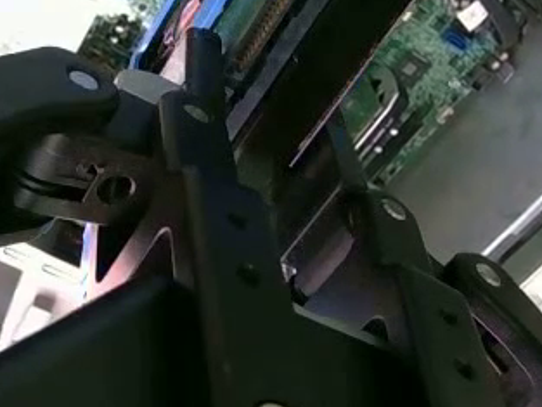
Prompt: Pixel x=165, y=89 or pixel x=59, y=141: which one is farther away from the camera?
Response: pixel x=165, y=89

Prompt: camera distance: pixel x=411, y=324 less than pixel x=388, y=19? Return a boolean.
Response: true

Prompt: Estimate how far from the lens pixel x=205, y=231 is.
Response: 8.6 centimetres

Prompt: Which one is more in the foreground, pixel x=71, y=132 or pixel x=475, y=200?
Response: pixel x=71, y=132

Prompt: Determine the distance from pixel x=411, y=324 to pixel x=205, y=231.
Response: 3.0 centimetres

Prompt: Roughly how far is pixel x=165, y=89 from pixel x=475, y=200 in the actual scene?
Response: 33.9 centimetres

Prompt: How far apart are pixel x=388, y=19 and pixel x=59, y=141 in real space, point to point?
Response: 6.7 centimetres

